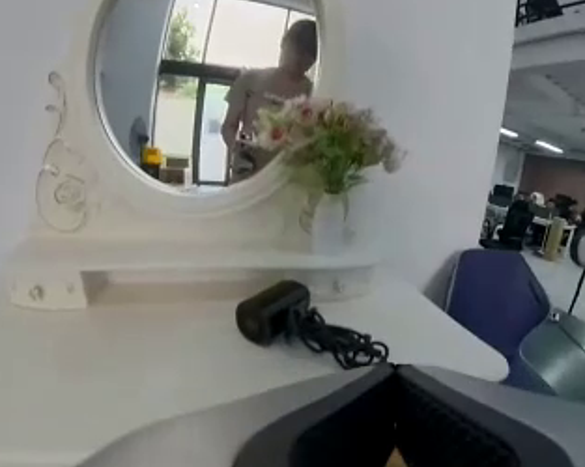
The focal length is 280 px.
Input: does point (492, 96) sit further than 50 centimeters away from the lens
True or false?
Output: true
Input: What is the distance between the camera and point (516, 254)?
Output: Around 75.0 centimeters.
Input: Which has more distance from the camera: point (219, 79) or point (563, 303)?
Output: Point (563, 303) is further away.
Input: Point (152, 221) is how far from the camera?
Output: The depth is 57.2 centimeters.
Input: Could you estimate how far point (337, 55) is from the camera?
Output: About 53.4 centimeters.
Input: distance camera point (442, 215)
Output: Roughly 74.9 centimeters from the viewpoint.
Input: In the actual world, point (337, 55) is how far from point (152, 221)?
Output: 49.8 centimeters
